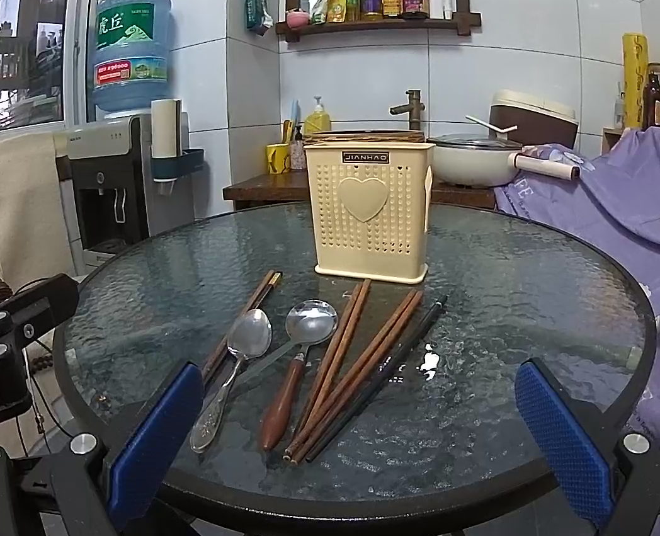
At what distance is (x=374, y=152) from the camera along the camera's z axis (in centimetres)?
39.9

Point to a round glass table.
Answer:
(521, 283)

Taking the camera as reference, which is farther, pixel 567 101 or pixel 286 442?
pixel 567 101

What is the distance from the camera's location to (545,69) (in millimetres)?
1131

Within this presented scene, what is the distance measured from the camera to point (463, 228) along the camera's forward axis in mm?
649

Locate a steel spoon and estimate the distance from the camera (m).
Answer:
[249, 334], 0.327 m

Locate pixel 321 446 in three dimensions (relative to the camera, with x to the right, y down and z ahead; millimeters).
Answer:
(-7, 110, 221)

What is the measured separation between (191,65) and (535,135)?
112.8 centimetres

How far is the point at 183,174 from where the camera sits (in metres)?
1.06

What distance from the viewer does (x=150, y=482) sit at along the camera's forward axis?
75 millimetres

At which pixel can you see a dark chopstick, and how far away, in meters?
(389, 364), 0.297 meters

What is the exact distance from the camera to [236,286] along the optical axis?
1.523 feet

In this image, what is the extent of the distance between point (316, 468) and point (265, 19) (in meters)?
1.35

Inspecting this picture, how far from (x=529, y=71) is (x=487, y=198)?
659 mm

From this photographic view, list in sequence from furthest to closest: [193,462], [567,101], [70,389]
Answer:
[567,101] > [70,389] > [193,462]

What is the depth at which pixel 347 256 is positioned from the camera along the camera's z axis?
463 mm

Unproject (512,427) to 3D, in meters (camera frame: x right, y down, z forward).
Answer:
(0.119, 0.108, 0.222)

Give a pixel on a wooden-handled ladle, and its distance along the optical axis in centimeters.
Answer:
[311,319], 33.8 centimeters

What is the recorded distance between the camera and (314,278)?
1.555 ft

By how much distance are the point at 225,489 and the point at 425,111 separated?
140.1cm

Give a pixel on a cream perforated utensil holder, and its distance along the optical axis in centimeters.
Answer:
(371, 220), 43.2 centimeters

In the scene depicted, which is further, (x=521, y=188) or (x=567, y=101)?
(x=567, y=101)
